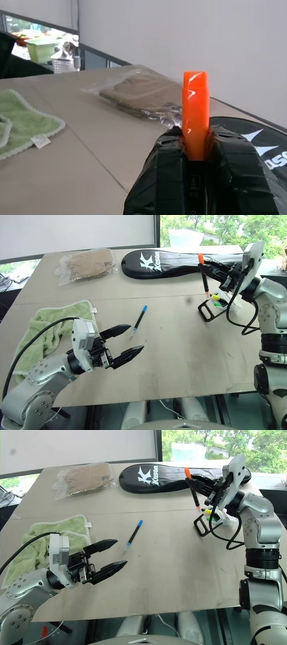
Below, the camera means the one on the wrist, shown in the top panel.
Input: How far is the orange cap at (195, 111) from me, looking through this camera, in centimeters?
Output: Approx. 9.3 cm
